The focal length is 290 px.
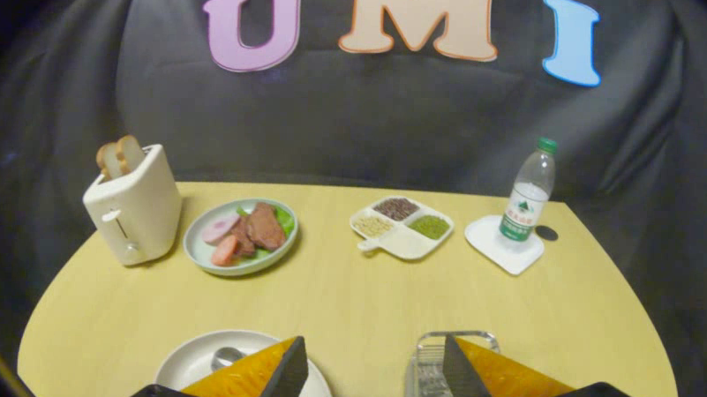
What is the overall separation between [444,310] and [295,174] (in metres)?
0.536

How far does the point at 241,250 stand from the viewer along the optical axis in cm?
43.5

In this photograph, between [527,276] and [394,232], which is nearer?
[527,276]

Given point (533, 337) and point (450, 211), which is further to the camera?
point (450, 211)

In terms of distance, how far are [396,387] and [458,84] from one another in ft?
2.077

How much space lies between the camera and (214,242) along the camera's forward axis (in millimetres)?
465

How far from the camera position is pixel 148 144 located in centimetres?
72.9

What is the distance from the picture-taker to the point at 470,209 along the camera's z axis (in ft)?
1.871

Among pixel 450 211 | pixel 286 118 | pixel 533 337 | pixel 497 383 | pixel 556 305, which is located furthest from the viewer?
pixel 286 118

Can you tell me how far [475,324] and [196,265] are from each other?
45.0 centimetres

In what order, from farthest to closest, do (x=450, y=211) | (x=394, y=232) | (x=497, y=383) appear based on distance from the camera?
(x=450, y=211) > (x=394, y=232) > (x=497, y=383)

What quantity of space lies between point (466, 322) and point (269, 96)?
0.652 m

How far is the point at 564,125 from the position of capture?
1.760 ft

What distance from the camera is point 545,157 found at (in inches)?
13.76

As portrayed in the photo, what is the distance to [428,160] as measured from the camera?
26.30 inches

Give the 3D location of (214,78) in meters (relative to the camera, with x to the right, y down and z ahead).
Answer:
(-0.350, -0.349, 0.606)

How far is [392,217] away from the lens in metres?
0.527

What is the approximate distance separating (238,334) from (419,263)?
0.292m

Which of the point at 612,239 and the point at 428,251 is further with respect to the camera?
the point at 612,239

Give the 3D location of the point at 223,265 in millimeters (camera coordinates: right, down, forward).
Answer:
(-206, 115, 412)

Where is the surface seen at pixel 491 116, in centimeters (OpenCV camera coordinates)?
(30.2, -22.0, 57.9)

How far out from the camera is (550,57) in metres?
0.464

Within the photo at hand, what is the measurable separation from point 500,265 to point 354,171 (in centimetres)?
43.2
